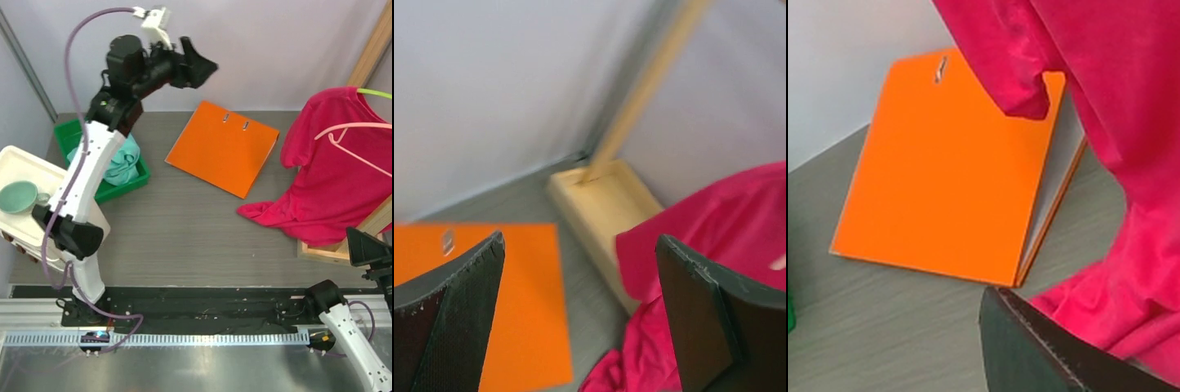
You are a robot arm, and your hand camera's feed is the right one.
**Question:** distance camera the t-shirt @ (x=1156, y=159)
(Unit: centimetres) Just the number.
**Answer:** 44.5

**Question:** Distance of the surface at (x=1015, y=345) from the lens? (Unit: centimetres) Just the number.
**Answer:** 11.7

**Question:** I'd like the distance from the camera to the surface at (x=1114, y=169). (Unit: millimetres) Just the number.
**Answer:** 477

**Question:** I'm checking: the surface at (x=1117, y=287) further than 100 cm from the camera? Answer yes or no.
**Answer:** No

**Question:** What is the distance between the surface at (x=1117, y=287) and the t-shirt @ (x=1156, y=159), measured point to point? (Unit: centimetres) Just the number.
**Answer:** 9.2

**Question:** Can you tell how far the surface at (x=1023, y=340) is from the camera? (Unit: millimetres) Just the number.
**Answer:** 112

